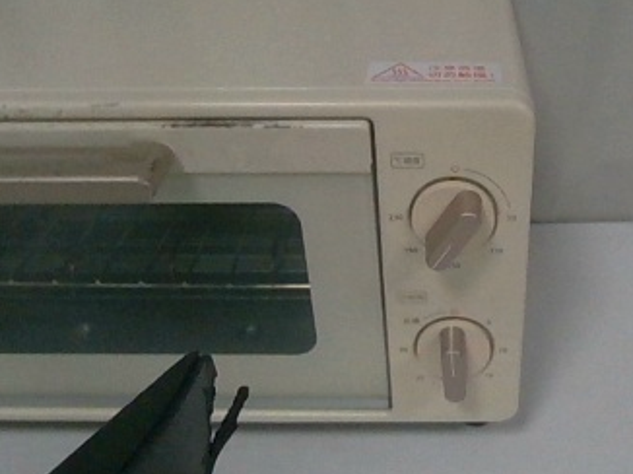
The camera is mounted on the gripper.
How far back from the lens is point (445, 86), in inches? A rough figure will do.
I'd estimate 12 in.
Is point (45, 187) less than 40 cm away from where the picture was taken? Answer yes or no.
Yes
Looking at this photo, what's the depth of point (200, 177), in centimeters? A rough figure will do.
About 32 cm.
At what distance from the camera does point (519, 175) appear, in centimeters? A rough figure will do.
Close to 30 cm.
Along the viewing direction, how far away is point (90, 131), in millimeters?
Roughly 313 mm.
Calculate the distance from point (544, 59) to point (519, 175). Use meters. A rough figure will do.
~0.22 m
